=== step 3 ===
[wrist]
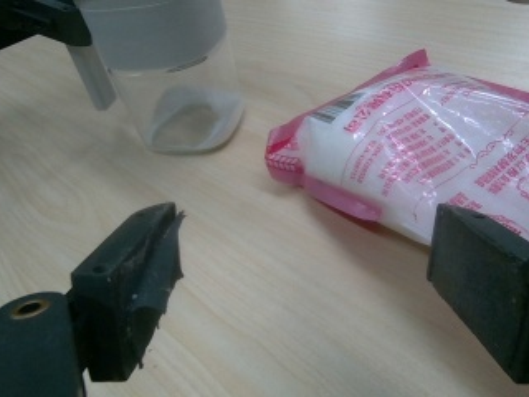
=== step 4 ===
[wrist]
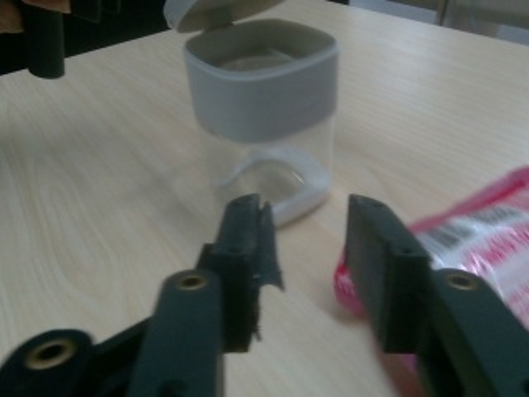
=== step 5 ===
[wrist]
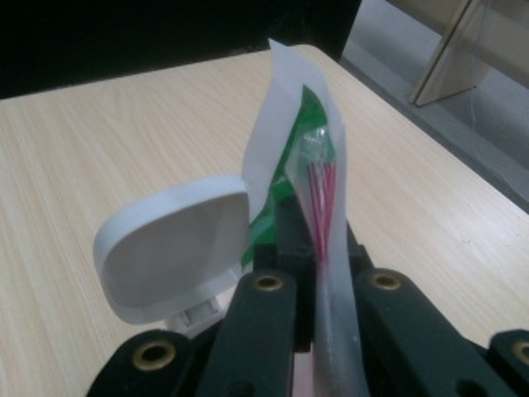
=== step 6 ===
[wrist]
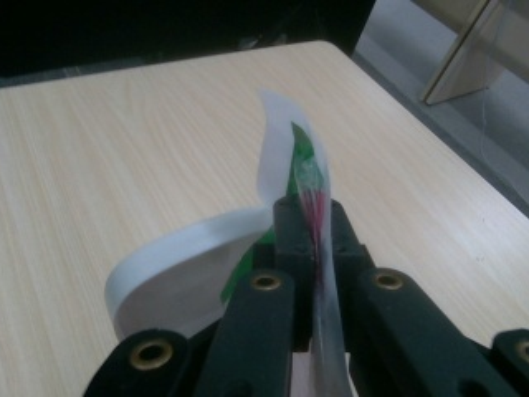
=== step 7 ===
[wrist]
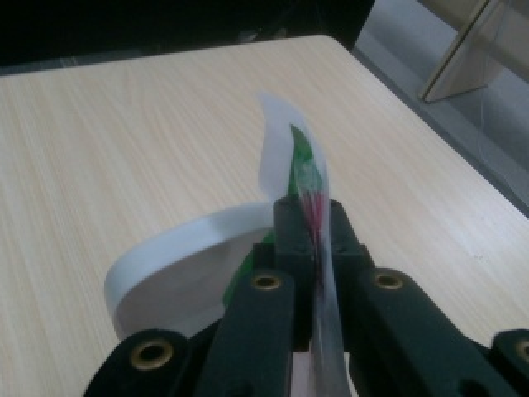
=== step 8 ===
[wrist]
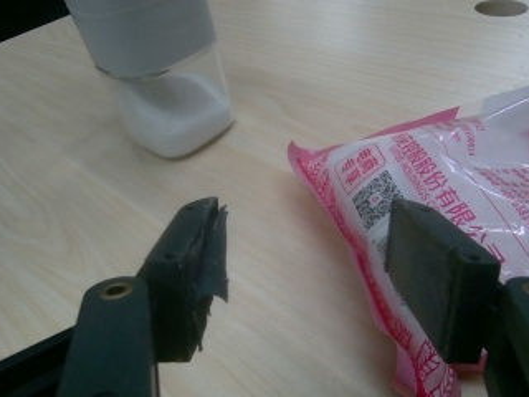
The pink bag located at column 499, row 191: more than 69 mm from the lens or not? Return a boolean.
true
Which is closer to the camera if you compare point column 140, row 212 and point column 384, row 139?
point column 384, row 139
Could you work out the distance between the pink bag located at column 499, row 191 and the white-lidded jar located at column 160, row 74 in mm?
189 mm
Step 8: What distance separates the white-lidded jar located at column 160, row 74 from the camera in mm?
220 mm
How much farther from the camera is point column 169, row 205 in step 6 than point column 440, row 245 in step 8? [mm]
263 mm
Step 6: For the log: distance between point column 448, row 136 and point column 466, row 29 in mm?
439 mm
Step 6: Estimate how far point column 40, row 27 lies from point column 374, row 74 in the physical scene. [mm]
1525 mm
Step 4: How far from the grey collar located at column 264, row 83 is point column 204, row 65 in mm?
37 mm
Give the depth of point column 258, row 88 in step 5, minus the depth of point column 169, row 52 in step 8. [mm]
283 mm
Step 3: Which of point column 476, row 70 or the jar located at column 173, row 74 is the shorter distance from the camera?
the jar located at column 173, row 74
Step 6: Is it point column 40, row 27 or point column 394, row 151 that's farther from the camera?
point column 40, row 27
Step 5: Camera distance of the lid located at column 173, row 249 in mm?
141 mm
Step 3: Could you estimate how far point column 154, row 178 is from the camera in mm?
256 mm
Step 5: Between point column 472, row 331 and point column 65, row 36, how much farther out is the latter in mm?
268 mm
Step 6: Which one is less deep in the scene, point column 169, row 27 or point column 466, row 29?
point column 169, row 27
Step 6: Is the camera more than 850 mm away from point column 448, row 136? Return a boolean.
true
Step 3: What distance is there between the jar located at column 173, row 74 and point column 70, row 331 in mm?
202 mm
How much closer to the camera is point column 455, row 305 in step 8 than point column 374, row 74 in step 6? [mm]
1708 mm
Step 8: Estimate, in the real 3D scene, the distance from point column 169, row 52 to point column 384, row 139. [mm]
133 mm
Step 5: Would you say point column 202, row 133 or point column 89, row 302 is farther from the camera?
point column 202, row 133
